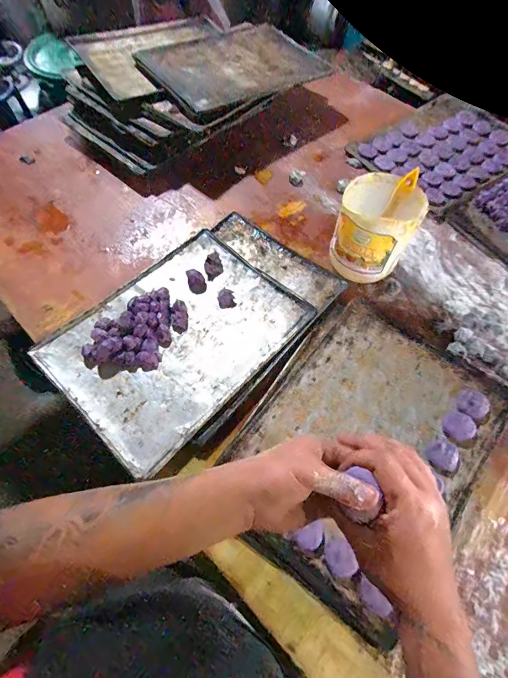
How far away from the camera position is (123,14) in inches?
71.08

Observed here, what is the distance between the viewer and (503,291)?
755mm

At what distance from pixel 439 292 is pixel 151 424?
0.645 meters

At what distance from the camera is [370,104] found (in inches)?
44.10

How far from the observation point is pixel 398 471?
0.308 meters

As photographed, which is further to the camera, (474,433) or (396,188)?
(396,188)

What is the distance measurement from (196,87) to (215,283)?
53.3 centimetres

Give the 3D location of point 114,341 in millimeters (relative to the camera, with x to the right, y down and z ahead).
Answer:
(-260, 5, 650)

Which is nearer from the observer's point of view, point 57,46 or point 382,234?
point 382,234

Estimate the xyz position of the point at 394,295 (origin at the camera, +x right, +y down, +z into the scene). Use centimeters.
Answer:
(29.2, -9.0, 72.5)

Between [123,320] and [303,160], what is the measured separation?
2.129ft

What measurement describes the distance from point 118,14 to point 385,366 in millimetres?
2262

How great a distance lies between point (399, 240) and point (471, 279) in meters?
0.260

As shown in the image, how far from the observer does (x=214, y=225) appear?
82.9 centimetres

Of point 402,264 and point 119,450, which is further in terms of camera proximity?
point 402,264

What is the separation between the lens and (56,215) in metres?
0.817

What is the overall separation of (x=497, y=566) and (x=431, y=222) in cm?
70.5

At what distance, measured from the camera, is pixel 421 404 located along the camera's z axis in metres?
0.610

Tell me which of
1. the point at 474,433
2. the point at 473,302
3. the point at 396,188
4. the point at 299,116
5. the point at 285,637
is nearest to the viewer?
the point at 285,637

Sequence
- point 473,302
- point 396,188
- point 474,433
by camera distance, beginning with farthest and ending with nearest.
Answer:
point 473,302 → point 396,188 → point 474,433

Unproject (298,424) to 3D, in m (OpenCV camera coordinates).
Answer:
(0.078, 0.149, 0.608)

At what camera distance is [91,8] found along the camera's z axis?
172.7 centimetres

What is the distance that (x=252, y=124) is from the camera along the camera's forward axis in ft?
2.913
